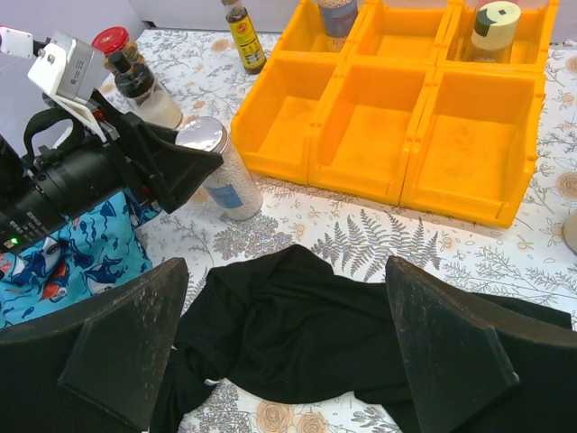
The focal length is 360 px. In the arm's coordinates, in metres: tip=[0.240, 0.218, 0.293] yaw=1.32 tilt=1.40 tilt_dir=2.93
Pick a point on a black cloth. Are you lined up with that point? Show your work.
Black cloth: pixel (295, 333)
Going straight down, the gripper lands at: (352, 360)
Offset right in the picture ≈ -0.061 m
Offset up in the picture ≈ 0.031 m
Picture right, in the arm's axes = (cos(yaw), sin(yaw)) = (cos(1.32), sin(1.32)) = (0.248, 0.969)
Picture up, in the arm's axes = (-sin(yaw), cos(yaw)) = (-0.969, 0.248)
Move = offset right · picture right + offset up · picture up = -0.061 · (0.248, 0.969) + 0.031 · (-0.969, 0.248) = (-0.045, -0.051) m
Target = tip + move = (0.240, 0.218) + (-0.045, -0.051) = (0.195, 0.167) m
Distance to move = √((-0.045)² + (-0.051)²) = 0.068 m
Lined up (within 0.02 m)? 0.068 ≥ 0.02, so no
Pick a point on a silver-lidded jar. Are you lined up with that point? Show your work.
Silver-lidded jar: pixel (231, 185)
Going straight down, the gripper lands at: (352, 360)
Offset right in the picture ≈ -0.123 m
Offset up in the picture ≈ 0.197 m
Picture right, in the arm's axes = (cos(yaw), sin(yaw)) = (cos(1.32), sin(1.32)) = (0.248, 0.969)
Picture up, in the arm's axes = (-sin(yaw), cos(yaw)) = (-0.969, 0.248)
Move = offset right · picture right + offset up · picture up = -0.123 · (0.248, 0.969) + 0.197 · (-0.969, 0.248) = (-0.221, -0.070) m
Target = tip + move = (0.240, 0.218) + (-0.221, -0.070) = (0.019, 0.148) m
Distance to move = √((-0.221)² + (-0.070)²) = 0.232 m
Lined up (within 0.02 m)? 0.232 ≥ 0.02, so no
